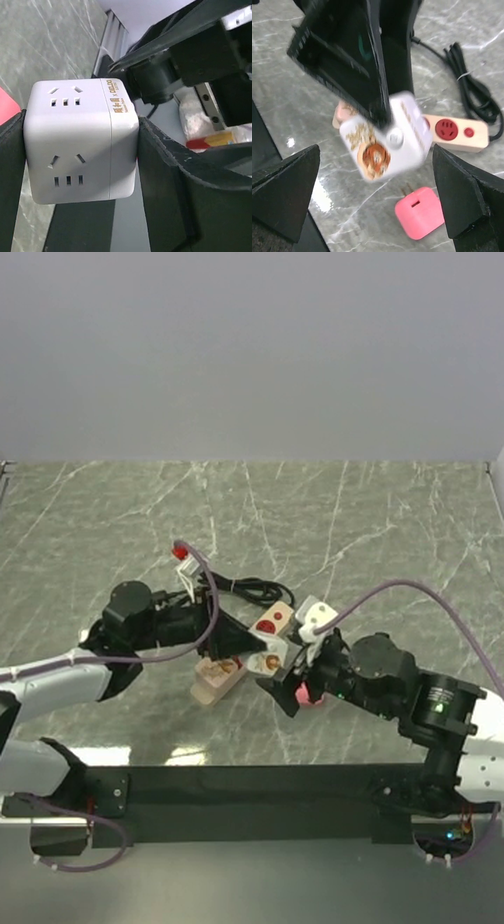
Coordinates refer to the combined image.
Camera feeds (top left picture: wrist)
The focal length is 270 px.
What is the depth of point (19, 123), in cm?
12.8
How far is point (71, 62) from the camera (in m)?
0.48
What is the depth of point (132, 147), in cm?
13.5
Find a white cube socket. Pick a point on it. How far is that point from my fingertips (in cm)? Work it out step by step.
Where the fingertips would meet: pixel (84, 121), depth ≈ 14.9 cm
White cube socket: pixel (81, 139), depth ≈ 13.0 cm
Ahead = object depth - fingertip depth = 13.0 - 14.9 = -1.9 cm
Right of the fingertips ≈ -0.1 cm
Down from the fingertips ≈ 0.6 cm
Straight-line distance = √(ahead² + right² + down²) = √((-1.9)² + (-0.1)² + 0.6²) = 2.0 cm
